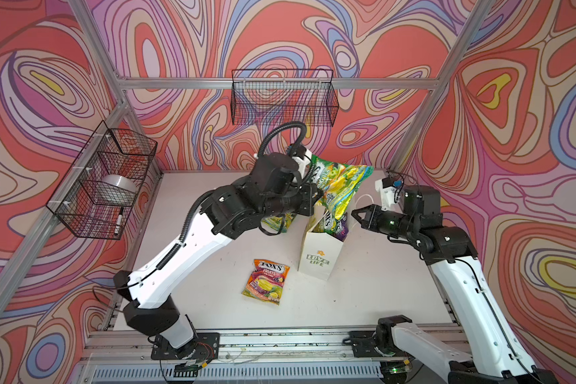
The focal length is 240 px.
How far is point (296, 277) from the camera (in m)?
0.89
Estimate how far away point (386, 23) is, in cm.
80.5
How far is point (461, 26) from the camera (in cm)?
80.3
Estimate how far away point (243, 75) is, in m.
0.92
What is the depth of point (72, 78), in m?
0.72
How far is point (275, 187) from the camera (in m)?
0.42
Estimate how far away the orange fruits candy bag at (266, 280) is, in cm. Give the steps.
Edges: (249, 275), (283, 285)
Real size ≈ 12.6 cm
Apparent size = √((283 - 249)² + (285 - 275)²) = 35 px
Depth = focal length × real size / apparent size = 240 × 12.6 / 35 = 86.4 cm
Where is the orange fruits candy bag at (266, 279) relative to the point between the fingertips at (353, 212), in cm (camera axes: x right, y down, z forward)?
-25.3, 24.4, 13.4
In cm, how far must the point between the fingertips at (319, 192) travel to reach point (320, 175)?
4.4
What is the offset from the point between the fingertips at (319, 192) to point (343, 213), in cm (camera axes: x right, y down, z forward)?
3.6, 4.6, -6.8
